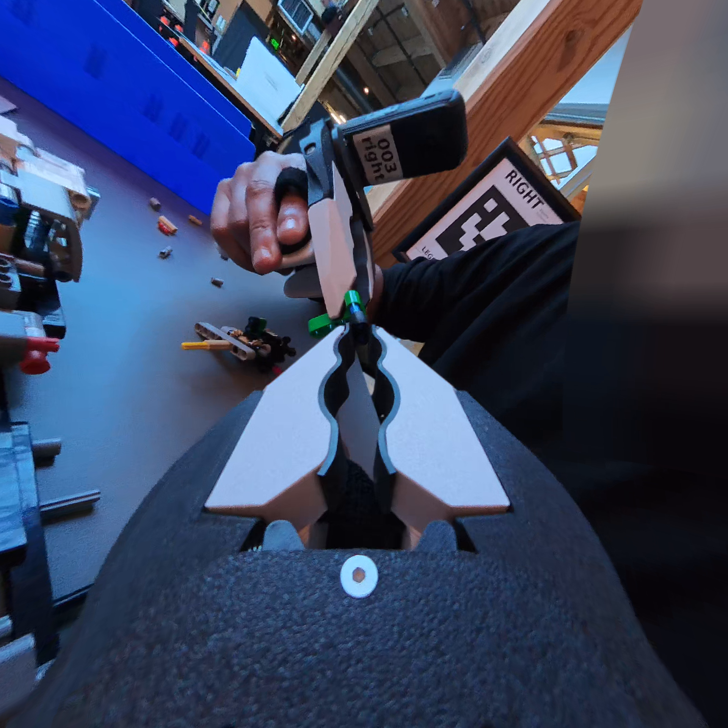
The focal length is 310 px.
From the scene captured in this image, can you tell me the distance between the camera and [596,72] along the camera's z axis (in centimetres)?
239.8

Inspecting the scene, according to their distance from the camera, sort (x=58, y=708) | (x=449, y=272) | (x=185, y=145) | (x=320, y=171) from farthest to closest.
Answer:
1. (x=449, y=272)
2. (x=185, y=145)
3. (x=320, y=171)
4. (x=58, y=708)

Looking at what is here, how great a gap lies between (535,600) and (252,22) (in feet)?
23.306

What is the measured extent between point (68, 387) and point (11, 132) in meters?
0.104

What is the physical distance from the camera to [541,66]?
676 millimetres

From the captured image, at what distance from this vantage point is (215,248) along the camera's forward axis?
339 mm

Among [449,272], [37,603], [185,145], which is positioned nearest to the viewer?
[37,603]

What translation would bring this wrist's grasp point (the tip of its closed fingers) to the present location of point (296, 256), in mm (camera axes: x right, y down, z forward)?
(-38, -46, 18)

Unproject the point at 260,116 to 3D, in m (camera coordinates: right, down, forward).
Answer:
(-0.727, -1.735, 2.142)

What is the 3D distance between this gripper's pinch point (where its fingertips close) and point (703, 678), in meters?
0.270

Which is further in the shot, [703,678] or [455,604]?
[703,678]

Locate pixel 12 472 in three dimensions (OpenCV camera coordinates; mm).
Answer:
(-104, 32, 91)

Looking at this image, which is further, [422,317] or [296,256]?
[422,317]

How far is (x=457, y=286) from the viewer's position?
16.77 inches

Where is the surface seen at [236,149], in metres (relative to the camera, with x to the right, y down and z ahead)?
(-0.141, -0.237, 0.337)

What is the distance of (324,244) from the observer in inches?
6.10

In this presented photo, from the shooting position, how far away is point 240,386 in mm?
219

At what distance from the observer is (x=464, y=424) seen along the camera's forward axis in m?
0.084

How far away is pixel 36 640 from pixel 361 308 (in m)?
0.149

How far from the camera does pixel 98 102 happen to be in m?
0.291

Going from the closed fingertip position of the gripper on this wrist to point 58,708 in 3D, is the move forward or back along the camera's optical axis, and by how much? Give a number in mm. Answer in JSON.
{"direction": "back", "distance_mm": 113}

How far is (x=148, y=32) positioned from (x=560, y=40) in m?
0.793

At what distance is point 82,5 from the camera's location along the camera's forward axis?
24.7cm

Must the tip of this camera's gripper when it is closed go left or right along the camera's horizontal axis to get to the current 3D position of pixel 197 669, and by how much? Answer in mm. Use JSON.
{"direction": "left", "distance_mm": 22}

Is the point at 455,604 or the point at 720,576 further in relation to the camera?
the point at 720,576

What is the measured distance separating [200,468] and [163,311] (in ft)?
0.615

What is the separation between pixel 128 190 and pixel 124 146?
7.2cm
